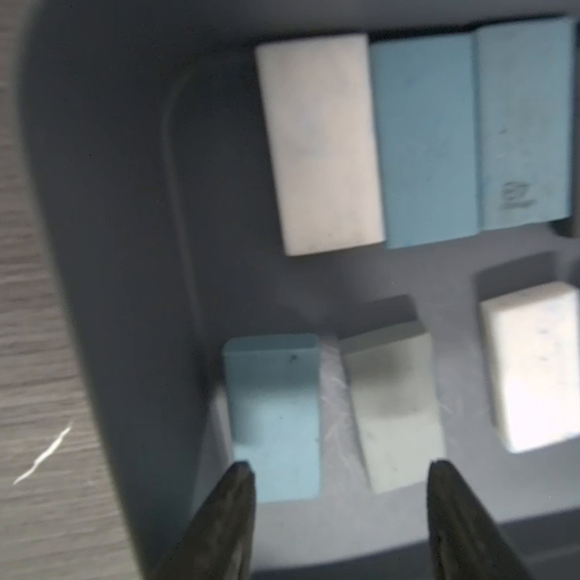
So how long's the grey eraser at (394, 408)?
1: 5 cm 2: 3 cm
1
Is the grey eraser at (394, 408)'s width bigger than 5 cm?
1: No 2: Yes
1
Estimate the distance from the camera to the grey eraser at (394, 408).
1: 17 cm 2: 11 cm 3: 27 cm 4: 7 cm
2
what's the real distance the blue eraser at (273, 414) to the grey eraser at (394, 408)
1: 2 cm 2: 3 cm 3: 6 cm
2
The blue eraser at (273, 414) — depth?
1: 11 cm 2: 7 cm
1
